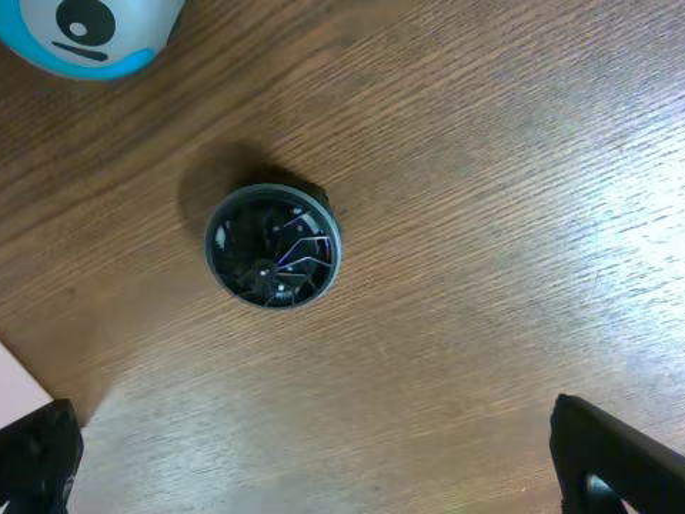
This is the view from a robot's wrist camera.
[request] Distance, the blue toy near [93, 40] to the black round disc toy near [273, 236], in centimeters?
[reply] The distance is about 8.2 centimeters.
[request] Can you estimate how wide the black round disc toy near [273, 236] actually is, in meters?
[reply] Close to 0.051 meters.
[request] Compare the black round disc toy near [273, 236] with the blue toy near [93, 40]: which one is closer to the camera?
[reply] Pretty sure it's the blue toy.
